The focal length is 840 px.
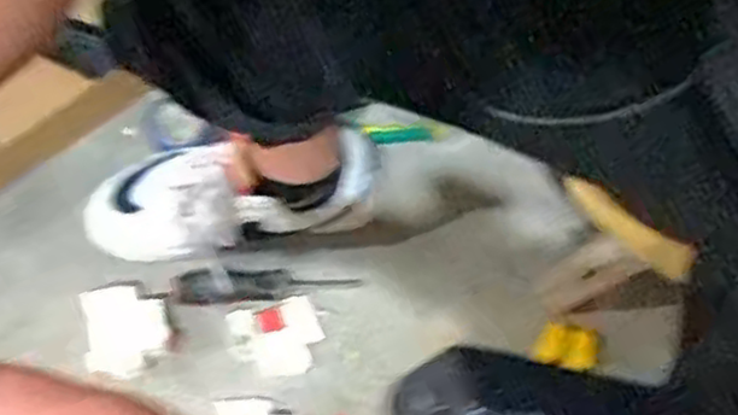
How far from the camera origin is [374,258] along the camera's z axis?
0.81 meters

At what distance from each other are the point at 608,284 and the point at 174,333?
384mm

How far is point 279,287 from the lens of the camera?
0.78 metres

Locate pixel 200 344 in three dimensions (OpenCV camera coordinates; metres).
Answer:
(-0.153, 0.125, 0.754)

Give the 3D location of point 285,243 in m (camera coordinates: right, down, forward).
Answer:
(-0.080, 0.034, 0.807)

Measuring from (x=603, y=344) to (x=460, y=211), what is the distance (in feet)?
0.60

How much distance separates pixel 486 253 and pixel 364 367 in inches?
6.45

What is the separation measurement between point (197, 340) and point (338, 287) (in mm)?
142

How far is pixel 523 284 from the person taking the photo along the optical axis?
811 mm

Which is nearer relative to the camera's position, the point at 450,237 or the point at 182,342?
the point at 182,342

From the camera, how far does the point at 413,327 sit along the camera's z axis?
0.79m

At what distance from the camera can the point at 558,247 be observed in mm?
830

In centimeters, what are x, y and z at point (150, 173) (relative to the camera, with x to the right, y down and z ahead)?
(-20.3, -3.2, 77.2)

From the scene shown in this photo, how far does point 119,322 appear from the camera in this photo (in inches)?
28.92

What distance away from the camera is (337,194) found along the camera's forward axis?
74.7cm

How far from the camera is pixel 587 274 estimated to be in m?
0.75

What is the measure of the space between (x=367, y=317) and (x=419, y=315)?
1.91 inches

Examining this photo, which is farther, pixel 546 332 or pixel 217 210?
pixel 546 332

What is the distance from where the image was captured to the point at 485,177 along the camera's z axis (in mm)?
864

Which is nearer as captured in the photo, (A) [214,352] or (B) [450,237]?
(A) [214,352]

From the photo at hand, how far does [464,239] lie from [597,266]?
141 millimetres
